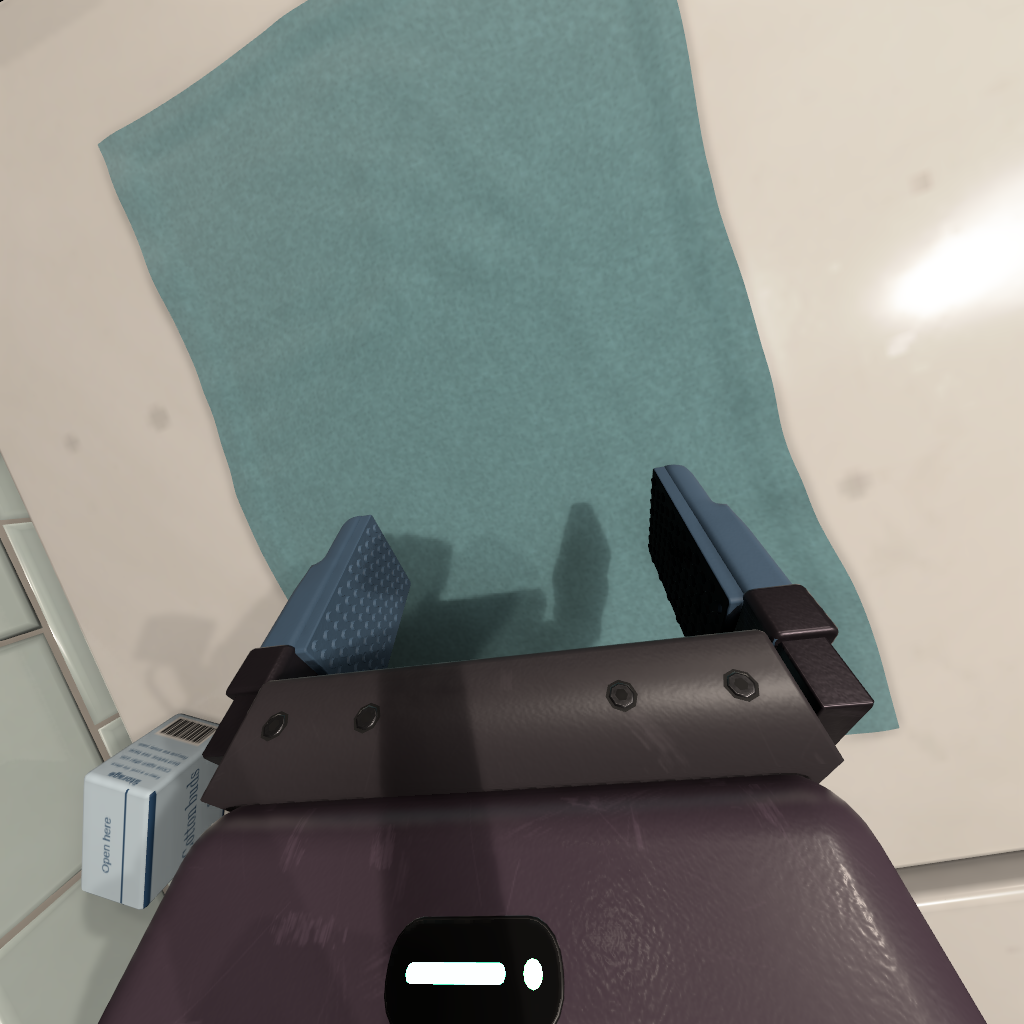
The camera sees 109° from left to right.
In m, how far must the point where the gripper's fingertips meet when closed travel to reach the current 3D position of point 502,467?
0.065

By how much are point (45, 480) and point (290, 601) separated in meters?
0.267

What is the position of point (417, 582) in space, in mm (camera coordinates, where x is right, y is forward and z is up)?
(-53, 201, -40)

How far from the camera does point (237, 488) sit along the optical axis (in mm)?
204

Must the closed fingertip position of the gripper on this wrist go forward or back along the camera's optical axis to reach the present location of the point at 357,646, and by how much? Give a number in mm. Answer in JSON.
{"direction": "back", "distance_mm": 26}

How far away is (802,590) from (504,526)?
0.448ft

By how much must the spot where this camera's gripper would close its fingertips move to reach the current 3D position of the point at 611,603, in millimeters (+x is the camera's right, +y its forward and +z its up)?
(51, 60, -41)

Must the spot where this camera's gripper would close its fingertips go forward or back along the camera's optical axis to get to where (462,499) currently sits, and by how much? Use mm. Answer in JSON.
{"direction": "forward", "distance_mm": 62}

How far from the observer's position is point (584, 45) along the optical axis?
0.161m

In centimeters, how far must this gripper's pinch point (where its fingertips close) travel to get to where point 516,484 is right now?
6.1

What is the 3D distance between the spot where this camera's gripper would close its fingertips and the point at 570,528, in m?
0.064

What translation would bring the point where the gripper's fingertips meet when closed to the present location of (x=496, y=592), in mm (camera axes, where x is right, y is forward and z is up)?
(-10, 66, -37)

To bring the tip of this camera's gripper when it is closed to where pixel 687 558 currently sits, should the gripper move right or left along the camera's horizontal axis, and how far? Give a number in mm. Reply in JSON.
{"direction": "right", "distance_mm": 45}

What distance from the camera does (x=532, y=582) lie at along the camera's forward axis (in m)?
0.194

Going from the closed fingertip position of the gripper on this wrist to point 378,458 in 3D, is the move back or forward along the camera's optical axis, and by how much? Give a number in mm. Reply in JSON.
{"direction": "forward", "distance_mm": 64}

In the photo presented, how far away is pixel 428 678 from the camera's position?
0.215 ft

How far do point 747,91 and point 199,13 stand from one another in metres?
0.270

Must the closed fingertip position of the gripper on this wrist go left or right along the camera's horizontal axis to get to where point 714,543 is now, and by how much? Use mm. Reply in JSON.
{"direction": "right", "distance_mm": 46}

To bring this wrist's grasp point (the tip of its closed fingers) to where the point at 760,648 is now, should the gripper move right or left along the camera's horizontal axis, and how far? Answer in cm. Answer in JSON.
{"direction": "right", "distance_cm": 3.9}

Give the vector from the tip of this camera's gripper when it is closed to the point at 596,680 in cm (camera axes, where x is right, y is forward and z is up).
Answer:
(1.3, -7.2, -2.0)
